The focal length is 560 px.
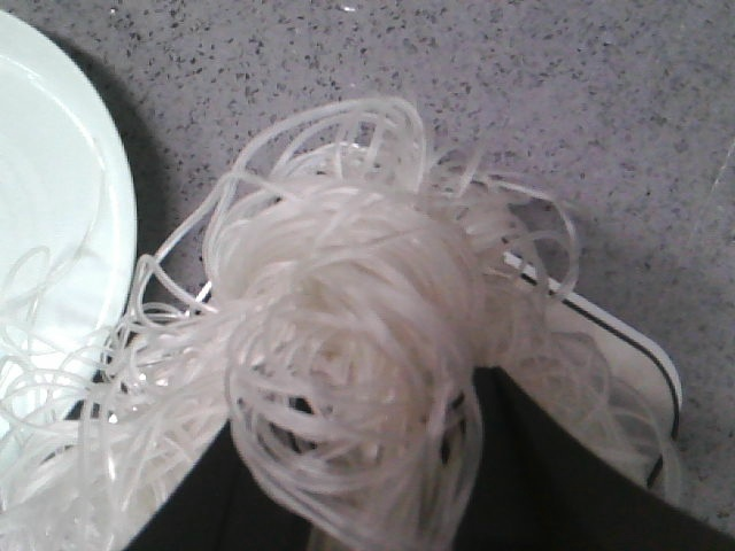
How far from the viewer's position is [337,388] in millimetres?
126

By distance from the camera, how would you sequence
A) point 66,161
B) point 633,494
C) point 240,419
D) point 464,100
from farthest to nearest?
1. point 464,100
2. point 66,161
3. point 240,419
4. point 633,494

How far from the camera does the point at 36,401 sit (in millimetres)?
185

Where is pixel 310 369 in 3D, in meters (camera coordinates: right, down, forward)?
(-0.013, 0.025, 0.132)

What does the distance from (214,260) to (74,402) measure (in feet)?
0.205

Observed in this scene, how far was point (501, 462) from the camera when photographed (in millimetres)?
108

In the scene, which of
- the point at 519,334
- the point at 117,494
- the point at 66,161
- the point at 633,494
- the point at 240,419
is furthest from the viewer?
the point at 66,161

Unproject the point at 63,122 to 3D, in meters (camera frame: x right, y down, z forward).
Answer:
(-0.104, -0.049, 0.198)

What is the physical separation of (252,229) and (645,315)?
0.146 metres

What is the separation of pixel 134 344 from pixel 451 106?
0.142 meters

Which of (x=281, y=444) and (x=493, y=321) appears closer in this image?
(x=281, y=444)

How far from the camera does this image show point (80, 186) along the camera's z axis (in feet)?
0.641

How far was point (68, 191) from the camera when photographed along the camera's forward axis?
0.196 metres

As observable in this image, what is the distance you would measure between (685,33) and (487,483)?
20.9 centimetres

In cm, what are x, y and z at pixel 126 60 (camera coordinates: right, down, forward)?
(-8.9, -7.5, 21.3)

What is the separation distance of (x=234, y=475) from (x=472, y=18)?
0.193 m

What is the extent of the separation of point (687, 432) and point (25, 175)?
25.0 centimetres

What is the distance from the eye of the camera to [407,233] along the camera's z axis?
0.519 feet

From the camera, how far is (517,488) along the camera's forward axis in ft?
0.341

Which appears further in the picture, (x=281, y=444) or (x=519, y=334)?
(x=519, y=334)

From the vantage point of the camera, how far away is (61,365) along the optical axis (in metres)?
0.182

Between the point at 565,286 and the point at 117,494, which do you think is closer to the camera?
the point at 117,494

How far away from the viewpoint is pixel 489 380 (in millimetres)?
121
